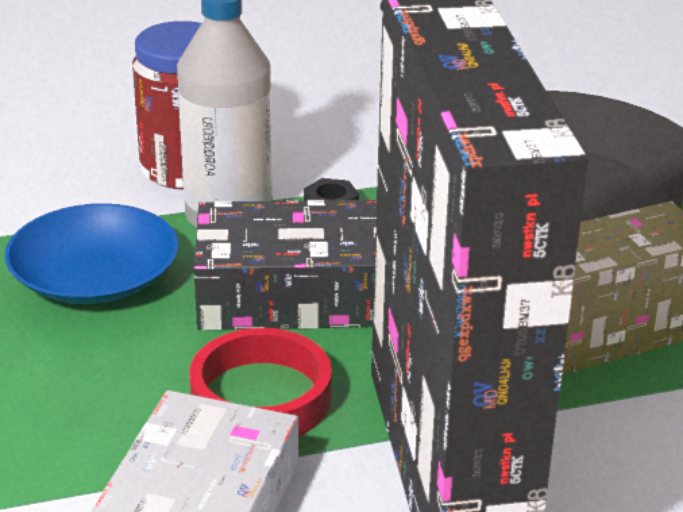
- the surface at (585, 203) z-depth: 1148 millimetres
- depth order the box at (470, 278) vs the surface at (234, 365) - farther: the surface at (234, 365)
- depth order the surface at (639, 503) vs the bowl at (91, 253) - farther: the bowl at (91, 253)
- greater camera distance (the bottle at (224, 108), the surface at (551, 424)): the bottle at (224, 108)
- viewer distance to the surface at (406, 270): 805 millimetres
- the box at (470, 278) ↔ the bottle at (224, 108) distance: 419 millimetres
